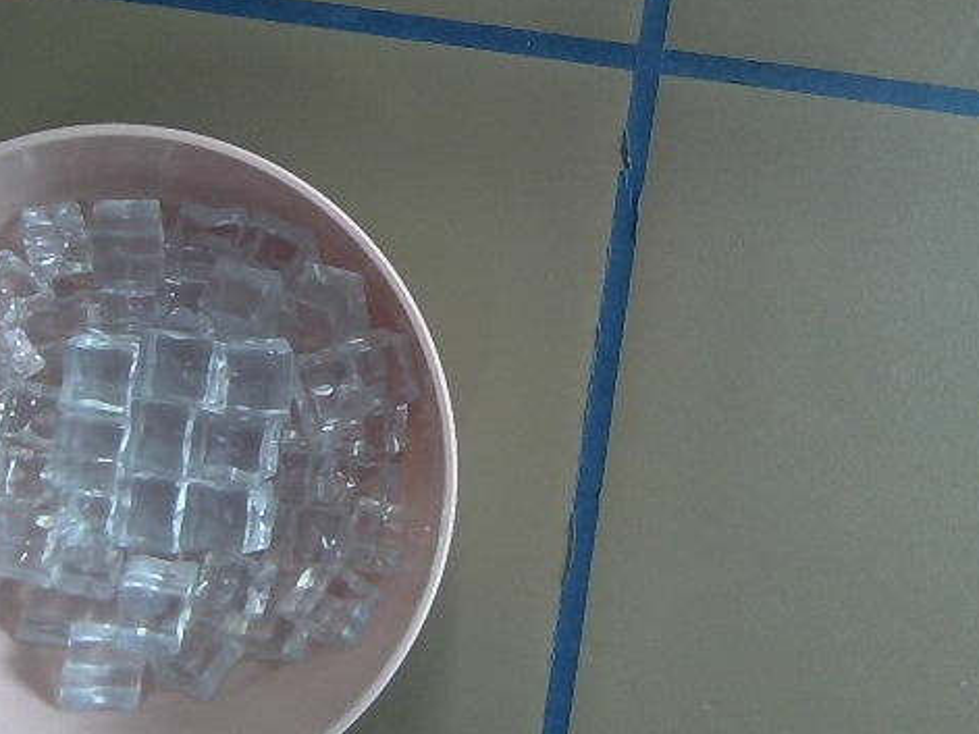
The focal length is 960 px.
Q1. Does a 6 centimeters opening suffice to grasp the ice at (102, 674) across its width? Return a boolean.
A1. true

